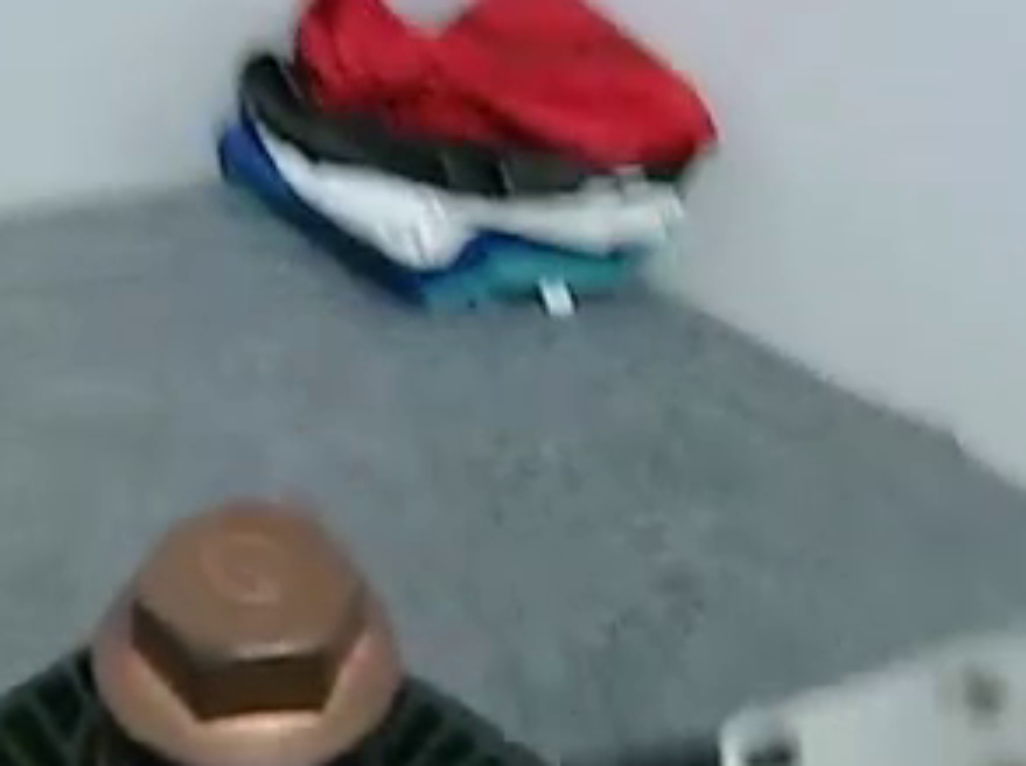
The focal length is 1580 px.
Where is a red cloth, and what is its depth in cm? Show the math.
Position in the image: (527, 71)
Edges: (304, 18), (687, 86)
Span in the image = √((687 − 304)² + (86 − 18)²) = 389 px
True span ≈ 17.9 cm
Depth = focal length × true span / span in the image = 1580 × 17.9 / 389 = 72.7 cm
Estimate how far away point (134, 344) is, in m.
0.58
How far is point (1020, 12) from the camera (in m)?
0.63
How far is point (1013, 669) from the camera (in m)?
0.15
